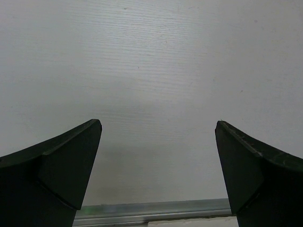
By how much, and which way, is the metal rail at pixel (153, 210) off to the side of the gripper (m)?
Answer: 0.013 m left.
